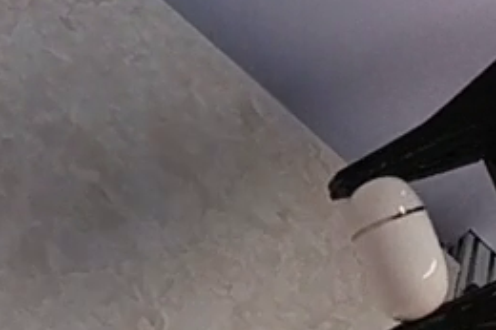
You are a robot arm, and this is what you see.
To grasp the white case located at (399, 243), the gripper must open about 2.4 centimetres.
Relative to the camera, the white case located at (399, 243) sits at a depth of 18.7 centimetres.
